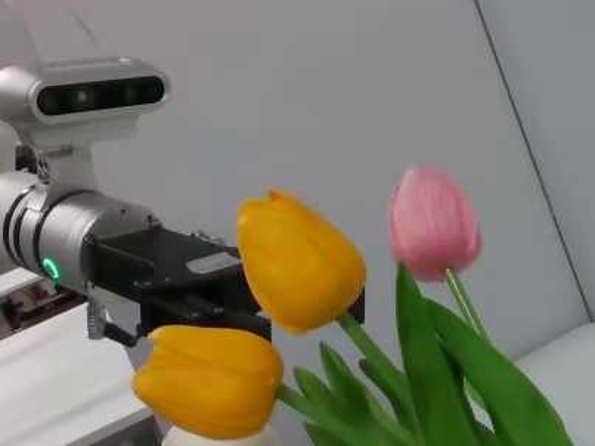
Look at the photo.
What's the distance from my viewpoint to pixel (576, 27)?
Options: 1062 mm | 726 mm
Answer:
726 mm
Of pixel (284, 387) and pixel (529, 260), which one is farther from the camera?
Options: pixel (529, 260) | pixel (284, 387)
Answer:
pixel (529, 260)
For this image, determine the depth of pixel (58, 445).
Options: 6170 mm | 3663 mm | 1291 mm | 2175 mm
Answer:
1291 mm
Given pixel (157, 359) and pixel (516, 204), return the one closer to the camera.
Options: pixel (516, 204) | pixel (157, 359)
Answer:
pixel (157, 359)
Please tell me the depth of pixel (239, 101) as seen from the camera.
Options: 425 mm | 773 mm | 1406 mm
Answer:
773 mm
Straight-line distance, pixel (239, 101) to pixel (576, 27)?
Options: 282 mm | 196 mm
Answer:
282 mm
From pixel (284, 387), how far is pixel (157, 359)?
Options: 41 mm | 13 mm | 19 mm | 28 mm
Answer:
41 mm
